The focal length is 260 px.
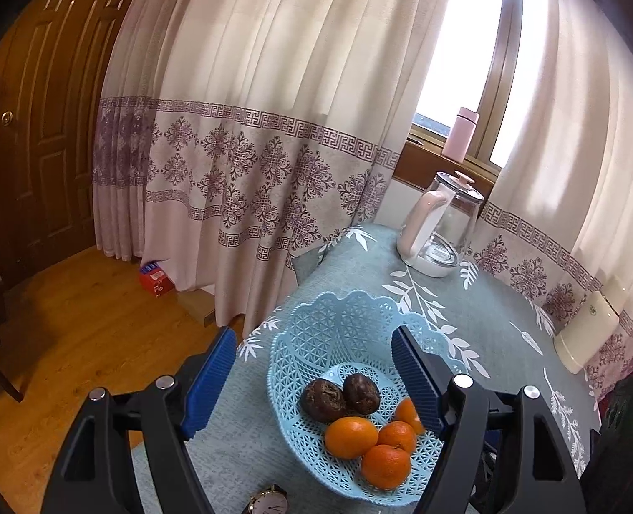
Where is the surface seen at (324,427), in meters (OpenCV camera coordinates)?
(0.008, 0.149, 0.189)

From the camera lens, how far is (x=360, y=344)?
0.275m

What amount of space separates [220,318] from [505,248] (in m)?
1.092

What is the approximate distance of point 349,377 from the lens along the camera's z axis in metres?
0.214

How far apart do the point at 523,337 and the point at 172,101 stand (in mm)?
1339

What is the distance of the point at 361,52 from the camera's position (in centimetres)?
50.8

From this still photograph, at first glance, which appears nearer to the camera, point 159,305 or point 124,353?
point 124,353

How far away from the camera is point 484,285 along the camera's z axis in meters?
0.517

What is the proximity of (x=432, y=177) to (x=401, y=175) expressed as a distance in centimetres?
9.0

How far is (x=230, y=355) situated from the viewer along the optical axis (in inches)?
4.09

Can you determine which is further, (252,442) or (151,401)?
(252,442)

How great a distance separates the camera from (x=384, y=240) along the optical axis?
1.805ft

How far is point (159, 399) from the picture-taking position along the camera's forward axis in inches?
2.37

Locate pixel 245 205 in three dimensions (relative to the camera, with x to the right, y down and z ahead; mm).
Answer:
(-228, -168, 791)

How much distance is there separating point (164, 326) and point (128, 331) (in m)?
0.179

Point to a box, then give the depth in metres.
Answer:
(156, 279), 1.095 metres

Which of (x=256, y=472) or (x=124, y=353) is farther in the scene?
(x=124, y=353)

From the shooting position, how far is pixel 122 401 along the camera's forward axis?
60 millimetres
